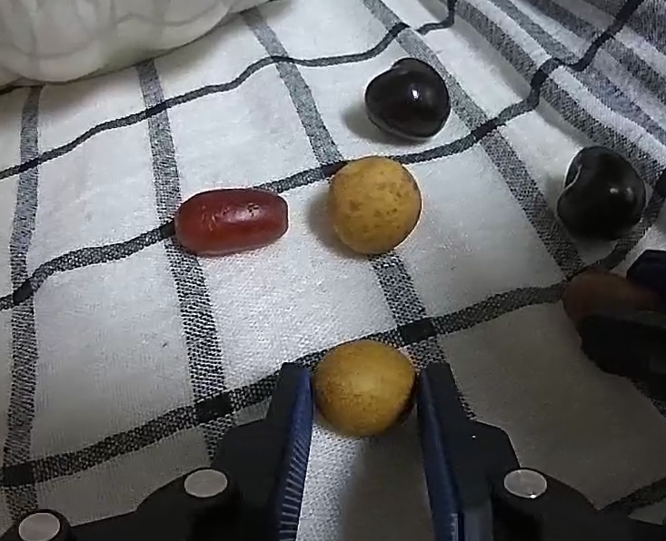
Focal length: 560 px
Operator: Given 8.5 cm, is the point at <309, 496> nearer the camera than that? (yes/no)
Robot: no
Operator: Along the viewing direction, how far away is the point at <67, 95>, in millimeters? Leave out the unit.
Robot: 202
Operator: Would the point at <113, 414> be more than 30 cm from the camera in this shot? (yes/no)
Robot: no
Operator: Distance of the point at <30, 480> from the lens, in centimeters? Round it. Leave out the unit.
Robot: 12
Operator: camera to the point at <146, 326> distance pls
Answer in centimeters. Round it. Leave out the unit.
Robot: 14
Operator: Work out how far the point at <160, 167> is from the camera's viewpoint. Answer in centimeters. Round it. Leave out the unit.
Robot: 18
